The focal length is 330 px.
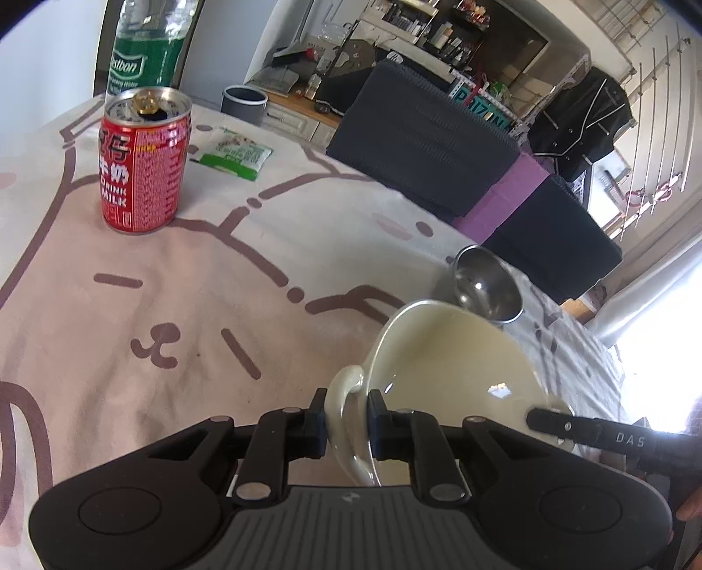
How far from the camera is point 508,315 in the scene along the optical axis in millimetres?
297

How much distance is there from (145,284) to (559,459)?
0.752 feet

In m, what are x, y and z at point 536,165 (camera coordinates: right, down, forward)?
(0.950, -0.787, 1.331)

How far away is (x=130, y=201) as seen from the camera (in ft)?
0.56

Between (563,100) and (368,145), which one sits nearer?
(368,145)

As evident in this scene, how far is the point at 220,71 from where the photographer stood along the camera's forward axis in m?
1.36

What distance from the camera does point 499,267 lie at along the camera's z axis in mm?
326

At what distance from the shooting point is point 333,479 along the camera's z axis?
18.0cm

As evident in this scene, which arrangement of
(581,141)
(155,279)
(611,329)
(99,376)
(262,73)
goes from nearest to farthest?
(99,376), (155,279), (581,141), (262,73), (611,329)

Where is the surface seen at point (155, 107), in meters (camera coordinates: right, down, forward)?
(-0.123, -0.135, 0.147)

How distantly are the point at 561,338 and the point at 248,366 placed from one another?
43.2 centimetres

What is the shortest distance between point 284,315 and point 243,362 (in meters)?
0.05

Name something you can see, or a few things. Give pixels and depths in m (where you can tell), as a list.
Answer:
- red milk can [143,164]: 0.154 m
- green snack packet [232,153]: 0.282 m
- cream two-handled bowl [456,350]: 0.213 m
- green-labelled water bottle [146,48]

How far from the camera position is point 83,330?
0.15 m

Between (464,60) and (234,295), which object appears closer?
(234,295)

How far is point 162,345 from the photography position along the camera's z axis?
172 mm

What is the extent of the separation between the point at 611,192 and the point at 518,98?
83.1 cm

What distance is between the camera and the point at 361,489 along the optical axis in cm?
6.2
